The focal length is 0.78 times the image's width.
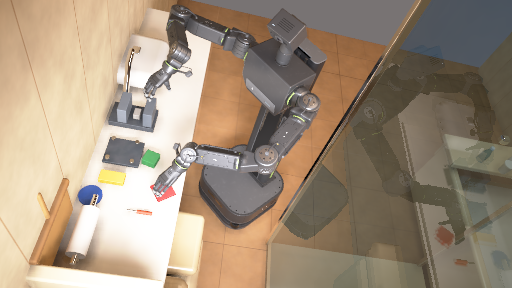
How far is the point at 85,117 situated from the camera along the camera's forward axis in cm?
149.6

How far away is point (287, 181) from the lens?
288.1cm

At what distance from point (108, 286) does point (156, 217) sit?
15.93 inches

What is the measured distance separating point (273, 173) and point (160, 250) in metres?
1.09

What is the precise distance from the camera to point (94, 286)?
121.7 centimetres

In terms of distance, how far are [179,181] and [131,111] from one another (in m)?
0.41

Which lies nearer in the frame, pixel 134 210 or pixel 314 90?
pixel 134 210

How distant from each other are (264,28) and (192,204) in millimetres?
2026

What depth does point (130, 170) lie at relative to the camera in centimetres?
169.5

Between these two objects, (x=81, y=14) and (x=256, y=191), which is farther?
(x=256, y=191)

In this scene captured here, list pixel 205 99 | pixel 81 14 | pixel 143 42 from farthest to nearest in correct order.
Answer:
pixel 205 99
pixel 143 42
pixel 81 14

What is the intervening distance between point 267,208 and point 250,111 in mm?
915

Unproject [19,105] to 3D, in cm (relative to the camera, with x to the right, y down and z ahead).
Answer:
(-55.6, -9.1, 94.1)

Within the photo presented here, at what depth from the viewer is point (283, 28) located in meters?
1.49

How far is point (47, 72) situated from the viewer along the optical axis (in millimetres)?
1068

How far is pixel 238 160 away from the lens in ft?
4.93

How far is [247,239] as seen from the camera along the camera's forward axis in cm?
255.0

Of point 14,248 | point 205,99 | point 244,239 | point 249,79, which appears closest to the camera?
point 14,248

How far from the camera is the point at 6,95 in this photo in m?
0.87

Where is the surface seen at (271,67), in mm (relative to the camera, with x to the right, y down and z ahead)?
(64, -317, 1657)

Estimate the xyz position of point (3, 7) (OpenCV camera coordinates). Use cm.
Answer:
(-50.1, -27.1, 79.4)

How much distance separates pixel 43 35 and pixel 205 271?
1.73 m

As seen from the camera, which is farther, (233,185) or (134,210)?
(233,185)
